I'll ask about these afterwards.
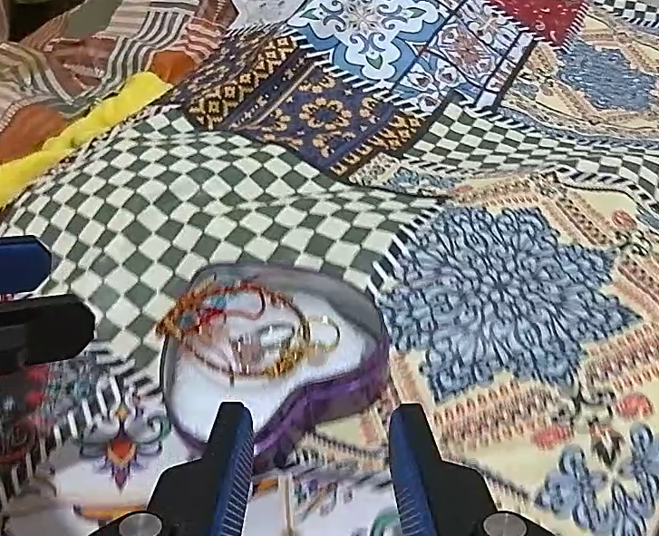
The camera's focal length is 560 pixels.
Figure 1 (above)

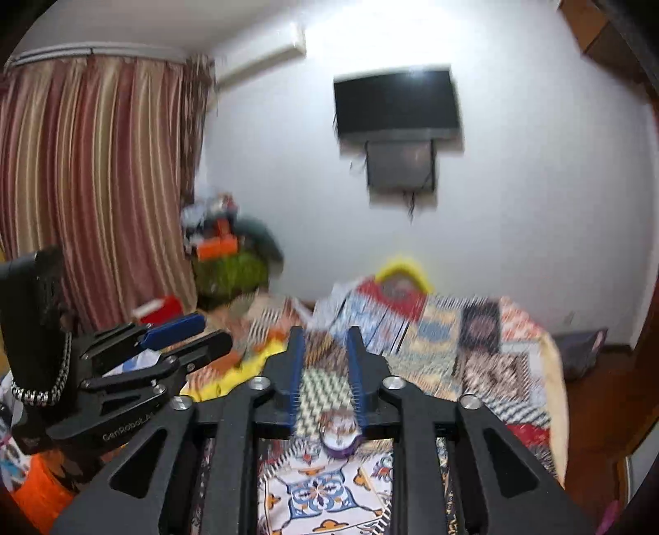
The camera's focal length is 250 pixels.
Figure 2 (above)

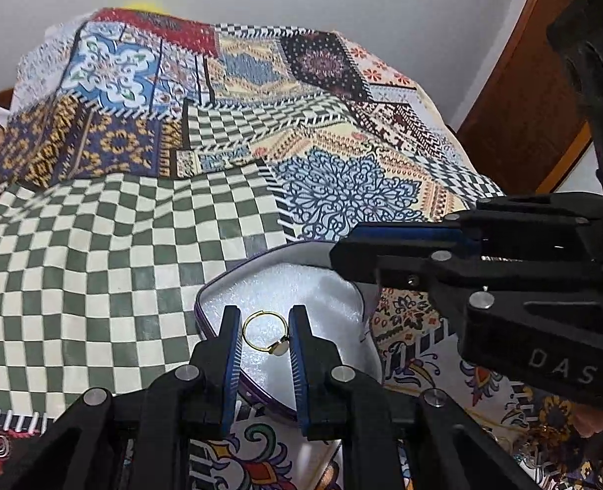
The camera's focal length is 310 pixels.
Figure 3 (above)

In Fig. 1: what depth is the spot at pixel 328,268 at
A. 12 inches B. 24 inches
A
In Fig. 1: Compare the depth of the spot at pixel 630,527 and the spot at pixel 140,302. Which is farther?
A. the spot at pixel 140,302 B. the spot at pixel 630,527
A
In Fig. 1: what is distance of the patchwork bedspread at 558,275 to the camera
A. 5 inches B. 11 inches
B
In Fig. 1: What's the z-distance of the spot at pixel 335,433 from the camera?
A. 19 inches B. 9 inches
B
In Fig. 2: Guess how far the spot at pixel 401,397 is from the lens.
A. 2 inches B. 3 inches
B
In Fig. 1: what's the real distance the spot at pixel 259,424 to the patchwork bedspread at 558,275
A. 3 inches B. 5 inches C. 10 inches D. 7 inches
D
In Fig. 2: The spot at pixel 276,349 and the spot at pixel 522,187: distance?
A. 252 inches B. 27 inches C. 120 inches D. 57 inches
D
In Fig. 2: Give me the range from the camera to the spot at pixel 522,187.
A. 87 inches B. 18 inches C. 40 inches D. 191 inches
C
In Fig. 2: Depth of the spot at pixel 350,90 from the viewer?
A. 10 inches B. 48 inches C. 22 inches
B
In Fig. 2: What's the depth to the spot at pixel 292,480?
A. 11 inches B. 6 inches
A
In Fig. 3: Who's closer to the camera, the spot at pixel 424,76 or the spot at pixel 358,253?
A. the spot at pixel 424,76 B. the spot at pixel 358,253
B
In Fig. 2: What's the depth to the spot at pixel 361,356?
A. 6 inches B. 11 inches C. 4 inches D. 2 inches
C
